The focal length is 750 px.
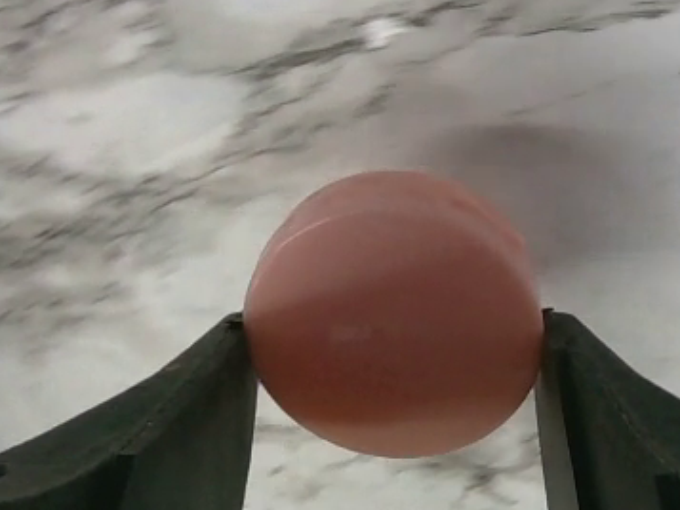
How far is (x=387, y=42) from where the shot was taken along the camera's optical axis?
161 millimetres

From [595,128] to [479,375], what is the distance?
0.061 meters

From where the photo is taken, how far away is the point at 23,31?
0.623 feet

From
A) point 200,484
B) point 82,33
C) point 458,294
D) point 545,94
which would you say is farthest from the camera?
point 82,33

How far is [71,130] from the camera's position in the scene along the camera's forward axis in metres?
0.199

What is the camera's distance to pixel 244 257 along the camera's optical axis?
19.9 centimetres

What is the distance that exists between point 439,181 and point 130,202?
0.329ft

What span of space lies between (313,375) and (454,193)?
41 mm

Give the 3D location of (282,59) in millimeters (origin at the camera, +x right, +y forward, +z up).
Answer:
(-13, 171, 44)

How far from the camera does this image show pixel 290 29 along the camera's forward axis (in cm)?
16.7

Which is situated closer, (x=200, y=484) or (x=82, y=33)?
(x=200, y=484)

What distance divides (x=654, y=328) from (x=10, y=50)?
0.171 m

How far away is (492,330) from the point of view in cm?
12.8

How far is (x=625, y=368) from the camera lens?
0.344 feet

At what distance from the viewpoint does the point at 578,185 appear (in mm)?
161

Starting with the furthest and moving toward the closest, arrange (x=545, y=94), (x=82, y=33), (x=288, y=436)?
(x=288, y=436), (x=82, y=33), (x=545, y=94)

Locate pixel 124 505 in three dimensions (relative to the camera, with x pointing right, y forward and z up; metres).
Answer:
(-0.021, 0.078, -0.025)

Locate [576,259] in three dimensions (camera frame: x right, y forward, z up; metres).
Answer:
(0.055, 0.169, -0.001)

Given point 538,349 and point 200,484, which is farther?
point 538,349

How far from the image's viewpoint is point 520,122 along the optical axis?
159 millimetres

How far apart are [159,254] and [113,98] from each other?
1.68 inches

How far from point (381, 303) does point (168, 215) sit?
91 mm

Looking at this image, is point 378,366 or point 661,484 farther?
point 378,366
